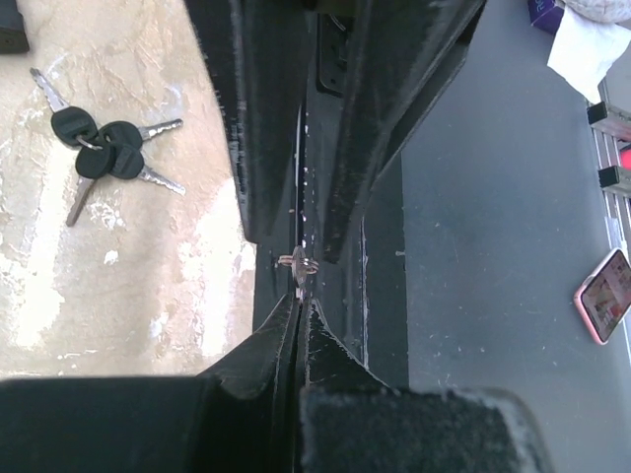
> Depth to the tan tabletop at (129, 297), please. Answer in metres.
0.273 m
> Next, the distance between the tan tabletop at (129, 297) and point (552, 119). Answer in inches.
24.4 in
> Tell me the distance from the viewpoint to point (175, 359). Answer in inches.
11.0 in
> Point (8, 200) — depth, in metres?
0.252 m
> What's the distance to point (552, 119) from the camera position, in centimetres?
57.9 cm
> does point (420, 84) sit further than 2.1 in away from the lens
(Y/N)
Y
